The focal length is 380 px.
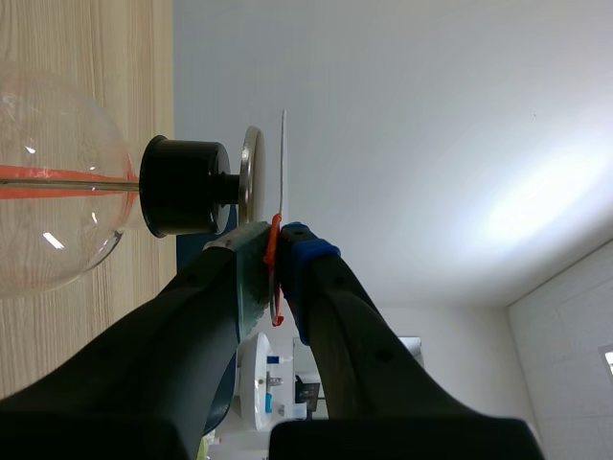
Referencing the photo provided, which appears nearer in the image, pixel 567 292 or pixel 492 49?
pixel 492 49

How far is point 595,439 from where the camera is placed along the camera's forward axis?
79.06 inches

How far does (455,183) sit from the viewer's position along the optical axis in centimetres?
155.4

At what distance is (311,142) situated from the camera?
136.2cm

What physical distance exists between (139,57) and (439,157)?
1229 mm

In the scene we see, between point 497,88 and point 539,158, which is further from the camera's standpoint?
point 539,158

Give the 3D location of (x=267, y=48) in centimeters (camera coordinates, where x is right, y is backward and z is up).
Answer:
(-12.3, -103.5, 49.8)

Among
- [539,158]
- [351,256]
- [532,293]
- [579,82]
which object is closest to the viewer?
[579,82]

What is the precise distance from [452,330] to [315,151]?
2.014 meters

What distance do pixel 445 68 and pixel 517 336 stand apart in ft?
7.555

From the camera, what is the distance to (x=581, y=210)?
1.695 meters

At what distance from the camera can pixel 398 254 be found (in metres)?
2.116

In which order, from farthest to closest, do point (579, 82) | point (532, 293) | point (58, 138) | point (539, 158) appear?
point (532, 293) > point (539, 158) > point (579, 82) > point (58, 138)

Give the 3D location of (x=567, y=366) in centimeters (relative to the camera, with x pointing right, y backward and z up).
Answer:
(152.7, -221.0, -82.9)

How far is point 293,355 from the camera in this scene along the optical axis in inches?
111.14

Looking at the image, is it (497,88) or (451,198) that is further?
(451,198)

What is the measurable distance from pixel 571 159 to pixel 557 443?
187.8 centimetres

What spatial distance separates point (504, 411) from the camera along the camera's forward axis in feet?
8.238

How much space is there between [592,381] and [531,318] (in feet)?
1.849

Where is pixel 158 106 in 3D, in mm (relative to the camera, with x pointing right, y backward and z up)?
(-186, -452, 147)

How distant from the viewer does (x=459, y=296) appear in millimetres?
2658

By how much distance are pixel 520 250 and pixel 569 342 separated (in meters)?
0.691

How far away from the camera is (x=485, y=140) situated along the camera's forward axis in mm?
1341
